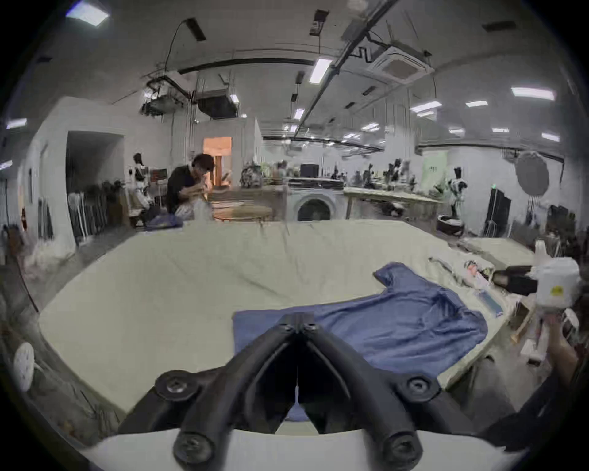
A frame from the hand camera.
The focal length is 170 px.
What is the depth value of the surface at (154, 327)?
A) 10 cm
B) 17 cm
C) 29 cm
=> C)
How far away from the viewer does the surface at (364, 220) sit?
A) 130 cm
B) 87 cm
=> A)
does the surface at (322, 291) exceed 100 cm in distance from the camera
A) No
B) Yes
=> A)
